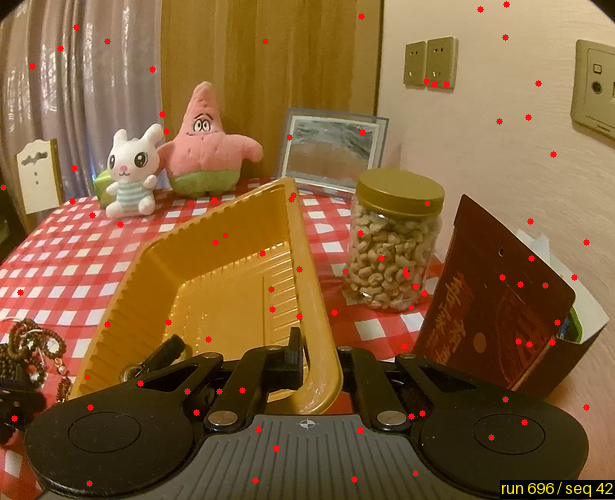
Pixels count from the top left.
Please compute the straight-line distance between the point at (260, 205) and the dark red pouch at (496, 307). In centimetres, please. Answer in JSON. {"result_cm": 22.3}
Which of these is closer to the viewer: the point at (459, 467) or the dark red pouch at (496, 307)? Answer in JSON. {"result": "point at (459, 467)"}
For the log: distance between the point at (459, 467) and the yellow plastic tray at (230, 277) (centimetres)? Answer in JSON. {"result_cm": 26.2}
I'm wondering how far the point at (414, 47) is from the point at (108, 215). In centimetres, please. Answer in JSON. {"result_cm": 64.4}
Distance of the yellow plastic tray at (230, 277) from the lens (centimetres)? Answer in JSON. {"result_cm": 27.6}
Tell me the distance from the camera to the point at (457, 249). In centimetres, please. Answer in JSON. {"result_cm": 16.3}
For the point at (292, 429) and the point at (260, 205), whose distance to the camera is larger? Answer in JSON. {"result": "point at (260, 205)"}
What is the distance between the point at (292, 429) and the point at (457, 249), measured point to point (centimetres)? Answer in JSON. {"result_cm": 15.4}
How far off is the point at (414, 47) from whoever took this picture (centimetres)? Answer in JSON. {"result_cm": 36.6}
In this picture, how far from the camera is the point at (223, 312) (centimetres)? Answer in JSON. {"result_cm": 23.7}
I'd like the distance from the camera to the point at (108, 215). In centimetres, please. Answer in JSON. {"result_cm": 45.5}
